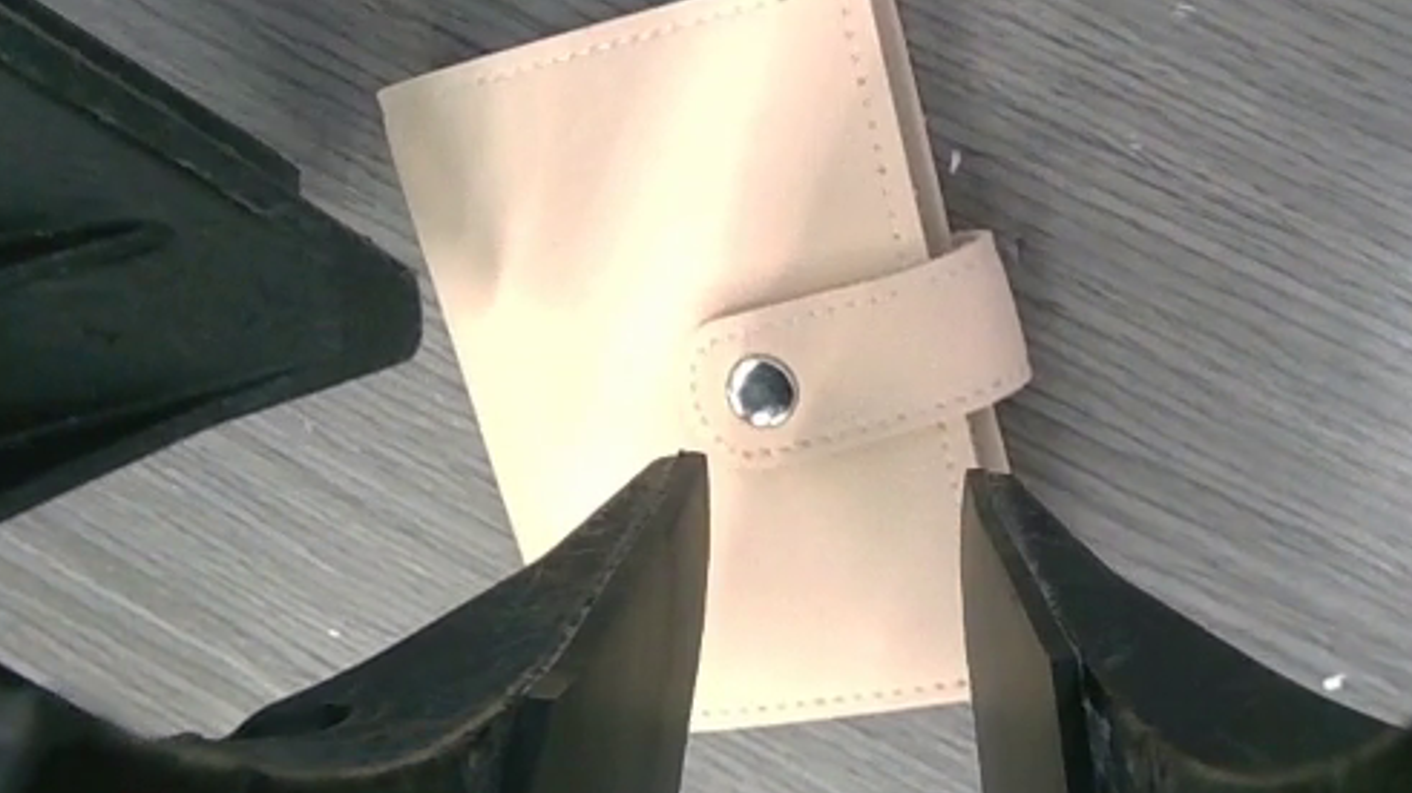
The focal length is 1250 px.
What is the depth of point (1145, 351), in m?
0.18
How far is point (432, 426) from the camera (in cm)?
20.8
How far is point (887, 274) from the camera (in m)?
0.16
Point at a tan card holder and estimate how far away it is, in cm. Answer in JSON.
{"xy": [717, 294], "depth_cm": 17.0}
